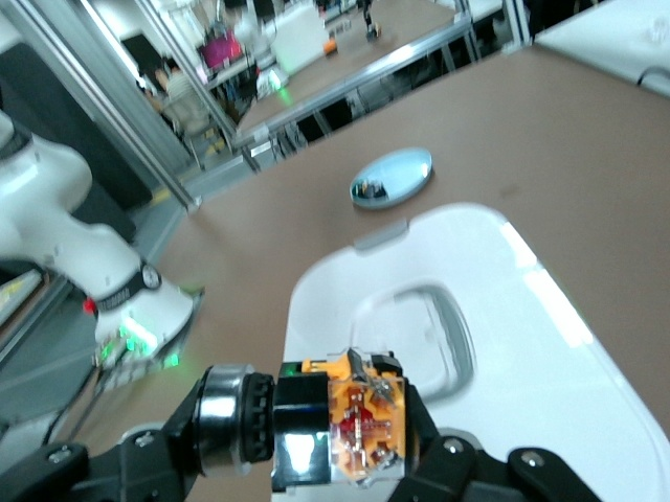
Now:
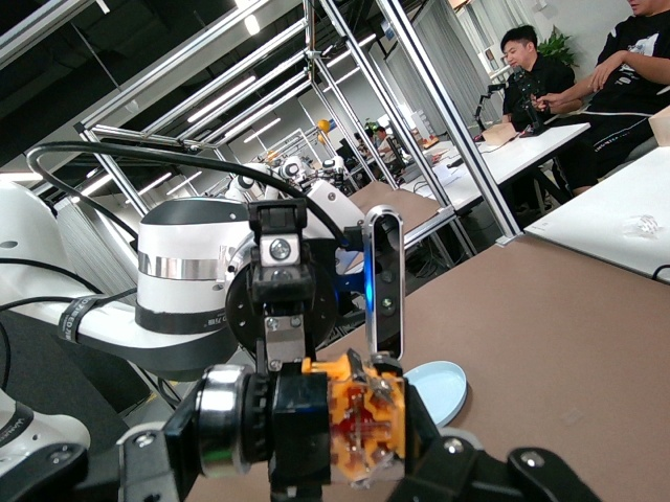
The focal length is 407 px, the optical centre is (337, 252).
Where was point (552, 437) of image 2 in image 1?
[489, 205]
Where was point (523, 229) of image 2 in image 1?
[533, 36]
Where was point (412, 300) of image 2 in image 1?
[403, 104]
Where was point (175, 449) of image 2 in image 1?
on the gripper
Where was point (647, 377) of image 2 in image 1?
[587, 162]
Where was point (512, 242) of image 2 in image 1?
[518, 52]
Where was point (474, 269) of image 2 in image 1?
[473, 76]
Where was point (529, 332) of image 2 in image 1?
[502, 129]
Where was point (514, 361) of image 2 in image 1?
[480, 152]
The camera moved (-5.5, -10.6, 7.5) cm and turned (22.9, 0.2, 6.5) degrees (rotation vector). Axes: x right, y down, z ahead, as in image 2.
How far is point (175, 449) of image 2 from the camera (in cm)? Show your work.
In image 1: it moves with the camera, so can't triangulate
Depth by eye ≈ 11.3 cm
